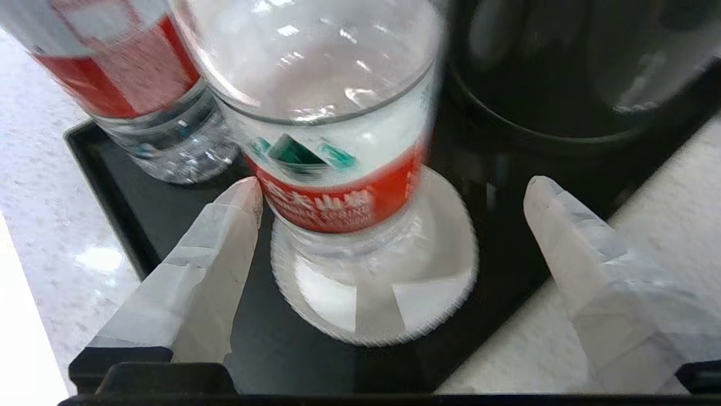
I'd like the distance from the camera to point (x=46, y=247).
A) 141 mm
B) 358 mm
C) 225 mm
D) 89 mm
C
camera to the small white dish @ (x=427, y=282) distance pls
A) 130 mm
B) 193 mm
B
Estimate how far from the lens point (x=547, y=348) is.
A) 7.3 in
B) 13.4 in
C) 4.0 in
A
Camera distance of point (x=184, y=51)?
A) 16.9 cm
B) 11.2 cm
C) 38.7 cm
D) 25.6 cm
A
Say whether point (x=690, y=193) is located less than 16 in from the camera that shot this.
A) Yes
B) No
A
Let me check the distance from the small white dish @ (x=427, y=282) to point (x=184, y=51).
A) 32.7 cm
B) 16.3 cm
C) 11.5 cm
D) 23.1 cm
B
